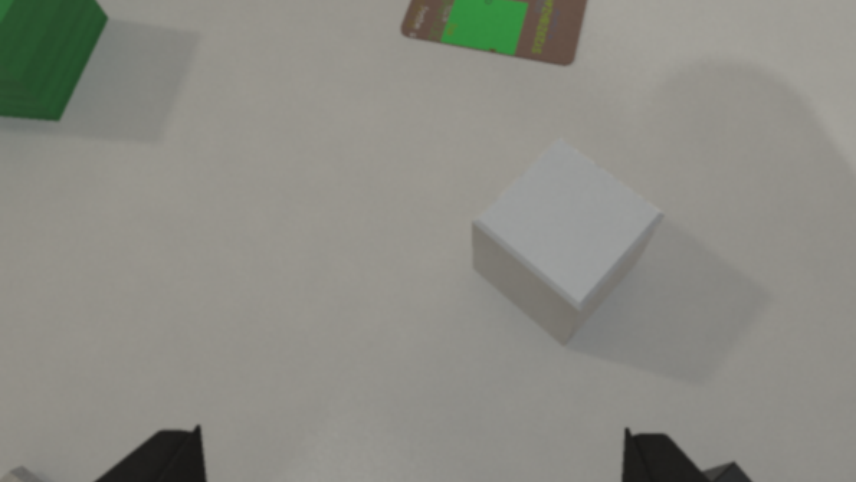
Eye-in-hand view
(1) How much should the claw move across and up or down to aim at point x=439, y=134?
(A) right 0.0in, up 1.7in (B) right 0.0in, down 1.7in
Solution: (A) right 0.0in, up 1.7in
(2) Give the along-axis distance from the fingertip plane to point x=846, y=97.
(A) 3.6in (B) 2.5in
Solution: (A) 3.6in
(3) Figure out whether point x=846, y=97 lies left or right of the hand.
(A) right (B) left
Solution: (A) right
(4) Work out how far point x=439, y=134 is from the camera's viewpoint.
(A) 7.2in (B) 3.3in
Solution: (A) 7.2in
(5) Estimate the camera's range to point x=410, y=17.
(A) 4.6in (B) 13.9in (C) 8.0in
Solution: (C) 8.0in
